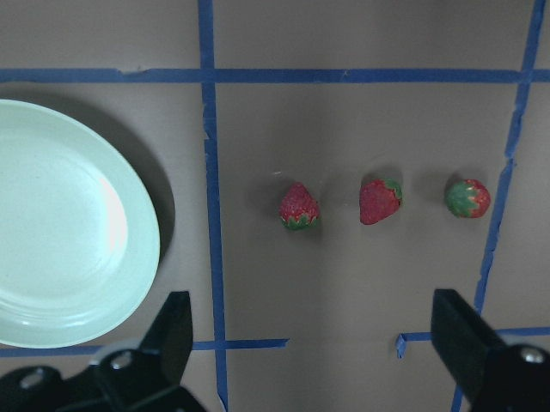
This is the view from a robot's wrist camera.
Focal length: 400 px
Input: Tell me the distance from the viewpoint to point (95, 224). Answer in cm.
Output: 31.1 cm.
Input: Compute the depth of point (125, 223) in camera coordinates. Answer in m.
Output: 0.310 m.
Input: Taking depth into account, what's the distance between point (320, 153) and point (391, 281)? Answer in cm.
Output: 13.5 cm.
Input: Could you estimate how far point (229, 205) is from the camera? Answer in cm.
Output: 32.0 cm.
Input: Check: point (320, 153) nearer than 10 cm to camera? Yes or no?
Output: No.
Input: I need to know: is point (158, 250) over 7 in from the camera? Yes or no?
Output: Yes.
